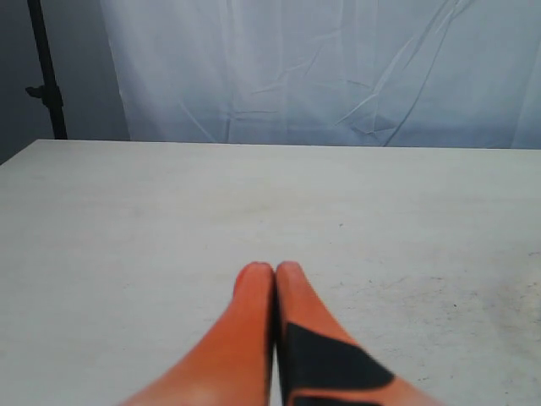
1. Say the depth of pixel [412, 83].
66.5cm
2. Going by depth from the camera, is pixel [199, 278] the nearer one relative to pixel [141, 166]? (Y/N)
Y
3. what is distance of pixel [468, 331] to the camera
34.0cm
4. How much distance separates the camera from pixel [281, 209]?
49.3cm
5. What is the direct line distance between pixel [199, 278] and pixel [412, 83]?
47.3cm
